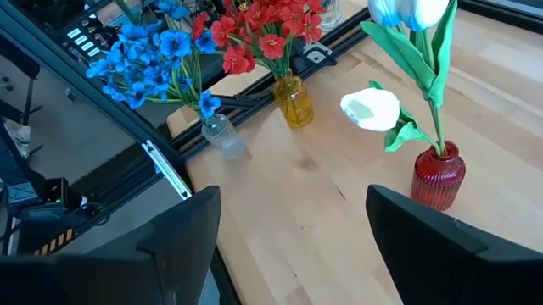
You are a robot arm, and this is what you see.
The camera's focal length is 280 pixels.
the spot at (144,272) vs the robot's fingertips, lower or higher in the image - lower
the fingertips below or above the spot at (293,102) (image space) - below
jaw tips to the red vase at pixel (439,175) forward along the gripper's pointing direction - 21.4 cm
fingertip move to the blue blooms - left by 16.7 cm, up by 4.6 cm, forward by 27.7 cm
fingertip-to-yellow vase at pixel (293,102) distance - 44.0 cm
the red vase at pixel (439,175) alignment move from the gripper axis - right by 20.0 cm, down by 9.5 cm
